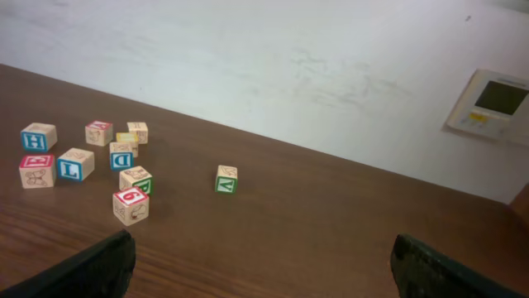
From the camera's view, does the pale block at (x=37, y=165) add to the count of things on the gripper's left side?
yes
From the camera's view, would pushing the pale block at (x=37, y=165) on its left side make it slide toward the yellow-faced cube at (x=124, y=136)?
yes
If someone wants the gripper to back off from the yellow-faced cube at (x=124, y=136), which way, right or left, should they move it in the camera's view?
right
